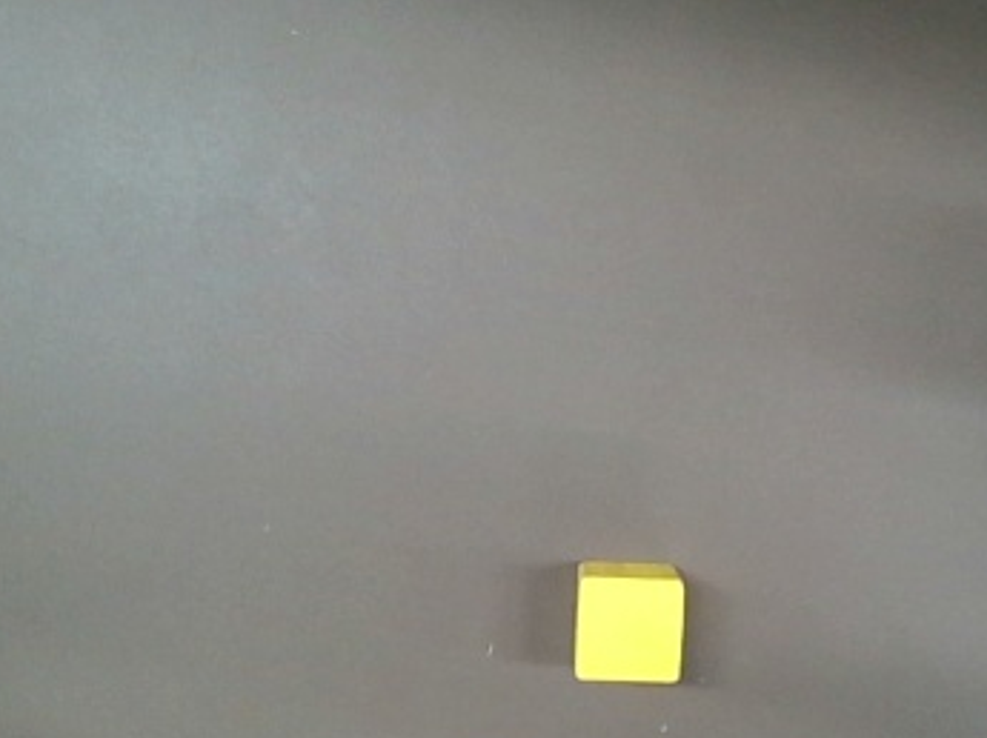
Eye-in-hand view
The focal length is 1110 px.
The span of the yellow block from edge to edge is 50 mm.
